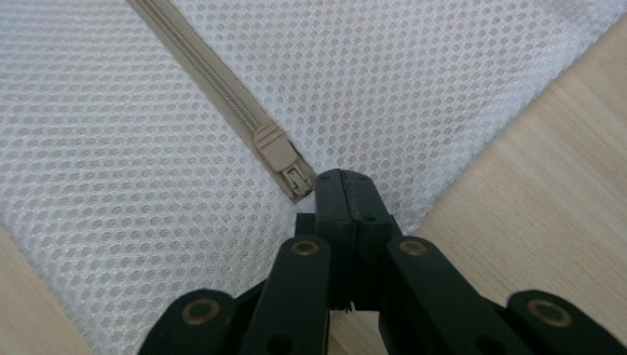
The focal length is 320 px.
Please tell me the depth of the spot at (592, 61) as seen from the camera. 11.8 centimeters
How far apart, point to point, are the zipper slider at (278, 151) and the spot at (425, 252)? 6.7 centimeters
Find the depth of the zipper slider at (278, 151). 11.6 centimeters
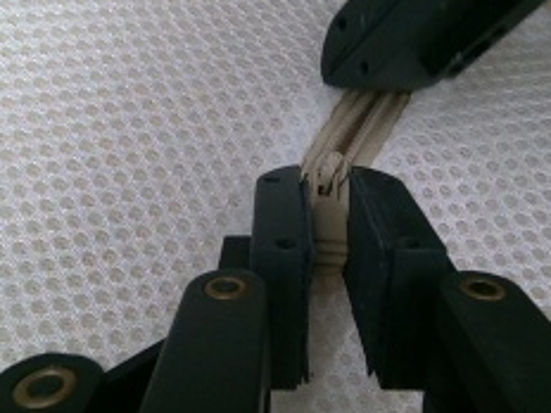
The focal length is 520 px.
Please tell me the depth of the zipper at (355, 129) as seen from the camera. 11.8 centimeters
How far apart, point to point, are the zipper at (355, 129) and the spot at (105, 62)? 6.1 centimeters
Find the depth of the spot at (162, 36). 12.7 centimeters
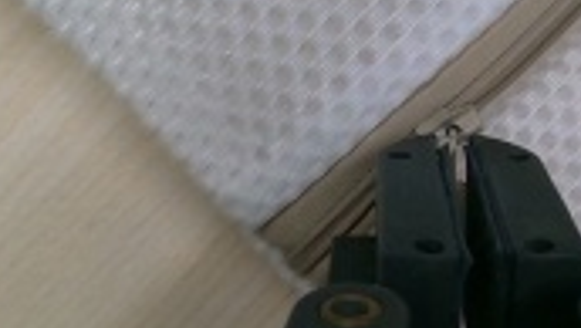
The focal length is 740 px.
Please tell me the depth of the spot at (48, 322) as seen from the camera. 12.4 centimeters
How far apart, point to point, are the spot at (393, 302) and the spot at (48, 322)? 7.2 centimeters
Find the depth of the spot at (228, 326). 12.2 centimeters
